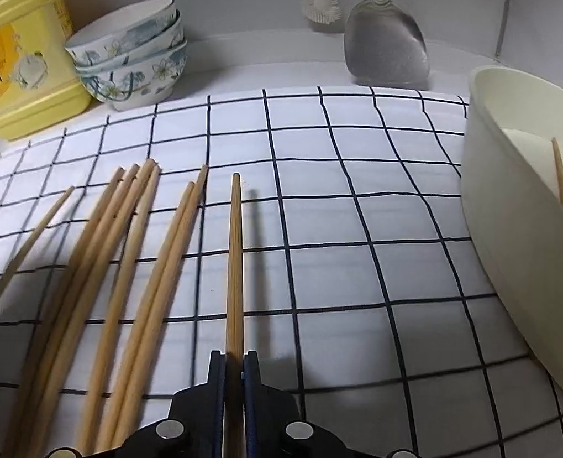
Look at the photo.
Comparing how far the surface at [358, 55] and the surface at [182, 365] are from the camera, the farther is the surface at [358, 55].
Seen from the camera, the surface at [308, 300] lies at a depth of 0.16 meters.
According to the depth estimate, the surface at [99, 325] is 0.15 meters from the camera.
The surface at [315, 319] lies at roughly 0.15 meters from the camera.
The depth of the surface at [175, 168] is 0.23 meters.
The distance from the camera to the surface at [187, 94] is 0.33 meters.
